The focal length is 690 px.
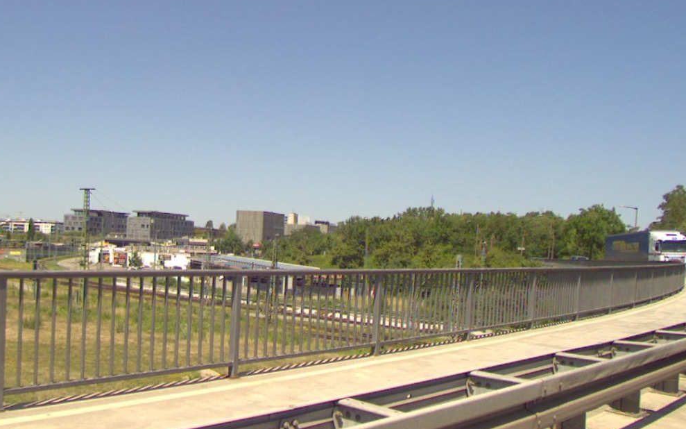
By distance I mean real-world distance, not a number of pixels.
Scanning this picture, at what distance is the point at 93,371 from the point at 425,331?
4050cm

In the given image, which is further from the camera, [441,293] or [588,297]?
[588,297]

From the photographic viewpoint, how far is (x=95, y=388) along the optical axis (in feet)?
129

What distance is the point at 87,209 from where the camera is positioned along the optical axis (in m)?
72.3

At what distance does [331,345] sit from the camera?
7.50m

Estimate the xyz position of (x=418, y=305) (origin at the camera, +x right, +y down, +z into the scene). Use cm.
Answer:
(91, 110, 898)

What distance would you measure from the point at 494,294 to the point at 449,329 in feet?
4.77

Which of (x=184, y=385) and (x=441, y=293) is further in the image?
(x=184, y=385)

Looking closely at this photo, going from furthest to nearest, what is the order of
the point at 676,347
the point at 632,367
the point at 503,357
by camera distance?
the point at 503,357
the point at 676,347
the point at 632,367

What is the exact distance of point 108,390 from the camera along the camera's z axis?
38.8m

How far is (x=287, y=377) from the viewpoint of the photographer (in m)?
47.4

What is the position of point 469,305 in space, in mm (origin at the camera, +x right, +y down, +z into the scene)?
(1723, 1236, 10158)

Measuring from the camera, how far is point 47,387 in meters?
38.3

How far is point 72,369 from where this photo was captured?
44.1 metres

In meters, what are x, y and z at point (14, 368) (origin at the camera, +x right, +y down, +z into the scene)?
(-21.39, 9.71, 41.71)

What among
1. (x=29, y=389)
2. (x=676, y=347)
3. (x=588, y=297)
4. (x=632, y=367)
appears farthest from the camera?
(x=29, y=389)

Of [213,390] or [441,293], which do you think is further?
[213,390]

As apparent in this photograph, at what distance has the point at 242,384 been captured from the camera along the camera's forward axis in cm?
4420

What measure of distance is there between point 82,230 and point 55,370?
105ft

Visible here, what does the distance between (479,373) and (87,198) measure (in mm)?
71259

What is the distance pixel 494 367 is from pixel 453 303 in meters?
1.81

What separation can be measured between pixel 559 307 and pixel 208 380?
34.3 metres

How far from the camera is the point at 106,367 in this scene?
1809 inches
